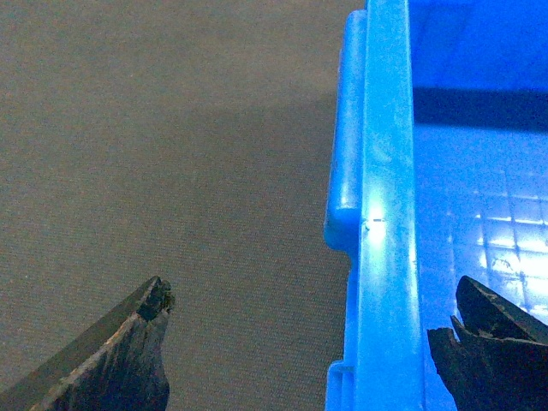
Input: Is it the case that the surface at (354, 220) is closer to the camera than the surface at (110, 59)? (yes/no)
Output: yes
Input: Is it the case that the surface at (146, 43) is closer to the camera than the surface at (362, 393)? (yes/no)
Output: no
Input: Is it the case that the surface at (473, 335) is closer to the camera than the surface at (172, 82)? (yes/no)
Output: yes
Input: How far from the camera would you say the surface at (323, 104) is? Measure in m. Answer in a sentence.
Output: Its depth is about 0.329m.
Input: What is the true 3D distance from the surface at (354, 220) to the surface at (473, 335)? Measure in m. Tell me briefly.
Output: 0.043m
Input: Judging from the image, how far is the surface at (172, 82) from the surface at (110, 59)? Measure in m. Tell me briefly.
Output: Looks like 0.088m.
Input: How much is the distance from the surface at (323, 104) to the surface at (146, 43)? Measure in m. Answer in a sentence.
Output: It's about 0.222m.
